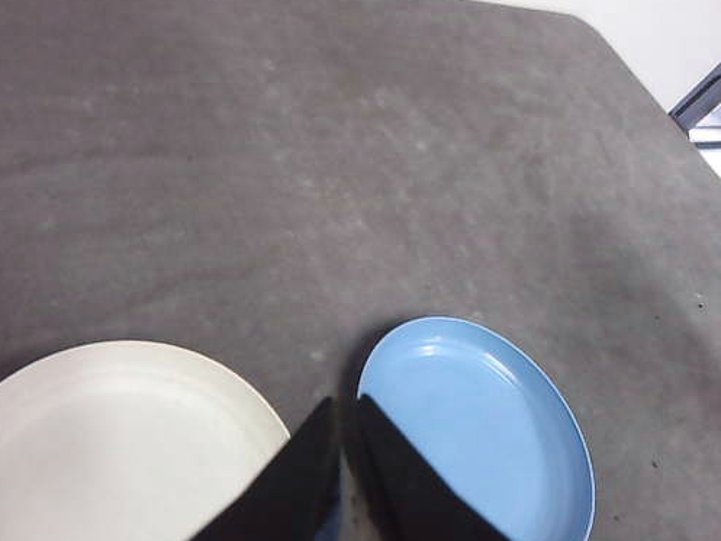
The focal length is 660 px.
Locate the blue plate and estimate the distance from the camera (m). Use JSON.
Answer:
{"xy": [483, 437], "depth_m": 0.509}

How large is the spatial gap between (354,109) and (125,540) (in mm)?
475

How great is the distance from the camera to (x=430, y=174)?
0.689 m

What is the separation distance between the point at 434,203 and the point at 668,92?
1069mm

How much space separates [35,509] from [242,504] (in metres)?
0.326

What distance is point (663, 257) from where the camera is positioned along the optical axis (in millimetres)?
800

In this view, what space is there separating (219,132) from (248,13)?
7.89 inches

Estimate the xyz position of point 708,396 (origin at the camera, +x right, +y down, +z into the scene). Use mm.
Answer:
(352, 128, 680)

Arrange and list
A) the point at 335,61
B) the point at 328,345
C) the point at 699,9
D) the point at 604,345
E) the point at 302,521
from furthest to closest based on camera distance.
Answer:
the point at 699,9, the point at 335,61, the point at 604,345, the point at 328,345, the point at 302,521

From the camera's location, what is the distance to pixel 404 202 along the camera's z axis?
0.642 metres

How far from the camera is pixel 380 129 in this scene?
0.693 metres

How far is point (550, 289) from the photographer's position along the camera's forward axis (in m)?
0.668

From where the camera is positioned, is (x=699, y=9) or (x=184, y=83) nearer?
(x=184, y=83)

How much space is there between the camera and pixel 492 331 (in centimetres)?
59.5

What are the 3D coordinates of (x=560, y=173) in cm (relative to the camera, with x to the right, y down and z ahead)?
(24.5, -11.9, 80.9)

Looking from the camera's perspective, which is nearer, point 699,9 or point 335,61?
point 335,61

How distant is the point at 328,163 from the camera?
62.3cm

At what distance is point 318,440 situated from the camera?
103mm

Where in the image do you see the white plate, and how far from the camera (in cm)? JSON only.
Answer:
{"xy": [92, 467], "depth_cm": 37.7}
